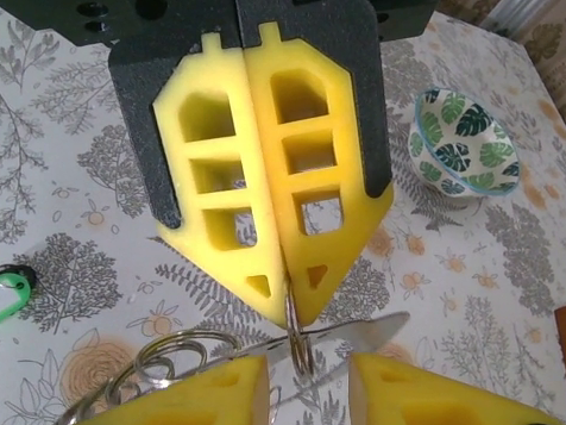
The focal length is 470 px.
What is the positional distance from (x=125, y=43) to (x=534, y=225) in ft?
1.66

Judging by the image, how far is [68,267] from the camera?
0.28 metres

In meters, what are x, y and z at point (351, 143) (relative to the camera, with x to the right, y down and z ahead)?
(0.014, -0.014, 0.092)

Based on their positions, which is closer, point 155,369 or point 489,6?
point 155,369

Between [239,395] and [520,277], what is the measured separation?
0.43m

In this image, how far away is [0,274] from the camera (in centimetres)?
25.9

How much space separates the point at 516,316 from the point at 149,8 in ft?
1.36

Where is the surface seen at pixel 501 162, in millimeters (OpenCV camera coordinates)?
(216, -49, 447)

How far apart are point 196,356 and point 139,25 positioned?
0.22m

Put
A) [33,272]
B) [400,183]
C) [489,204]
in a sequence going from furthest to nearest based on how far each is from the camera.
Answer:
[489,204]
[400,183]
[33,272]

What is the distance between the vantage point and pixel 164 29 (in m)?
0.09

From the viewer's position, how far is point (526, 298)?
1.398 ft

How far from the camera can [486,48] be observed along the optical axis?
0.67m

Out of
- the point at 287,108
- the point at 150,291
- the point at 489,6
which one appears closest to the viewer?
the point at 287,108

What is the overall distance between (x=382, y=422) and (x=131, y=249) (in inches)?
10.29

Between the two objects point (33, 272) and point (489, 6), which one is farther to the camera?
point (489, 6)

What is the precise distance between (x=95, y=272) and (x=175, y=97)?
0.22m

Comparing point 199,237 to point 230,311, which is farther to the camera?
point 230,311

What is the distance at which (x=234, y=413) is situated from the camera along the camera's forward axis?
0.227 ft

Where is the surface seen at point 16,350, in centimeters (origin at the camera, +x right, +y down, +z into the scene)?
(-14.0, 7.2, 25.0)

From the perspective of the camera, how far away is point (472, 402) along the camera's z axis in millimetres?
69

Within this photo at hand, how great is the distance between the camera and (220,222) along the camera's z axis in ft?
0.34

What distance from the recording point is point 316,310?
10.4 cm
